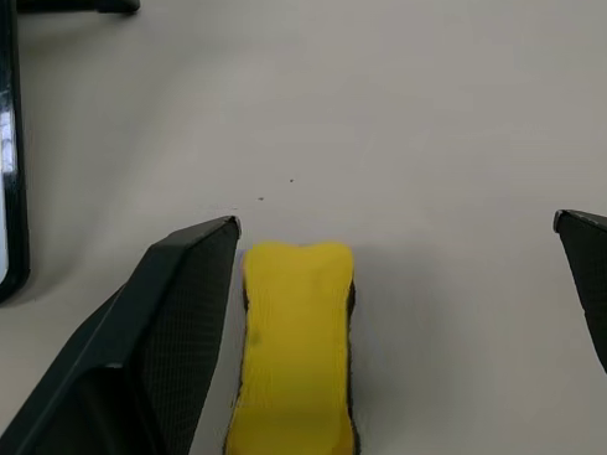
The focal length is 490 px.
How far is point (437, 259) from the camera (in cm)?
17.8
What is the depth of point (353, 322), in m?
0.165
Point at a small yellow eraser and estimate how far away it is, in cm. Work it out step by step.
Position in the image: (289, 353)
Opposite edges: (240, 364), (349, 364)
Apparent size = 349 - 240 = 109 px
Actual size: about 3.1 cm
Distance = focal length * actual size / apparent size = 490 * 3.1 / 109 = 13.9 cm
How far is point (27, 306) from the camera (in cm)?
15.9
